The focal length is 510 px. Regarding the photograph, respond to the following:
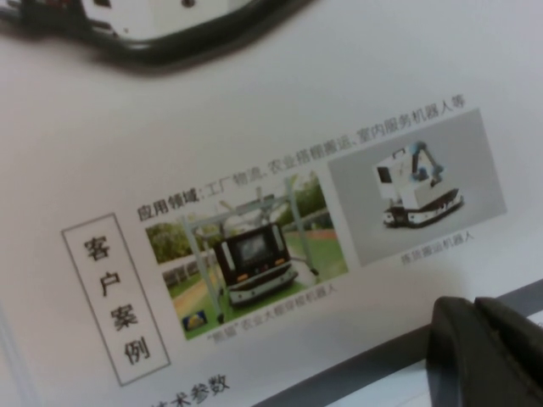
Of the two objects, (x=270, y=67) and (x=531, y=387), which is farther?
(x=270, y=67)

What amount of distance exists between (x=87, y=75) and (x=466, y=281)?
100 mm

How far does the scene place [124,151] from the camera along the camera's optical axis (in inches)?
4.35

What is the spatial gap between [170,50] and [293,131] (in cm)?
3.3

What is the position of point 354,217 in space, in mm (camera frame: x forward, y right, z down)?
(121, 20, 2)

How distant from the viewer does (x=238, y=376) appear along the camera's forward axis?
11.3cm

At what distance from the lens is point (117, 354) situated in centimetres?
10.7

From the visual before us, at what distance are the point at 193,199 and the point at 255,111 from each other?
25 millimetres

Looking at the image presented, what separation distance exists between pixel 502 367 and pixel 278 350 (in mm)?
48

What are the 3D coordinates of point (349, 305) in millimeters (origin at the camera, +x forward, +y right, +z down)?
(119, 19, 22)

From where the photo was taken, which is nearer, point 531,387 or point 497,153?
point 531,387

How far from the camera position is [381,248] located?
12.2cm

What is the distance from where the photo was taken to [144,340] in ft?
0.357

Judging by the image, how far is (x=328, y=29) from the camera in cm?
12.2

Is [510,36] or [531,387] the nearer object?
[531,387]

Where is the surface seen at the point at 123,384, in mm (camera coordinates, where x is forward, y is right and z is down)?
(107, -30, 36)

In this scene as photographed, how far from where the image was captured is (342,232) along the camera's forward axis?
0.120 meters

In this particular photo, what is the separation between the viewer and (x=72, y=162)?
108 mm

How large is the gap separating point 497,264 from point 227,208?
0.226 ft

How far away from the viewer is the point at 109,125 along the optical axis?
0.362ft
